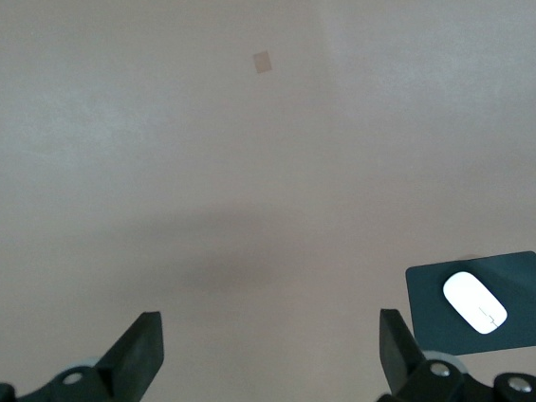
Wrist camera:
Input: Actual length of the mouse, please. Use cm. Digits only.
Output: 10.9
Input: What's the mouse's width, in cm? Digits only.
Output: 5.8
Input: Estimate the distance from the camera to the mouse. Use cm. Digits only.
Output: 56.9
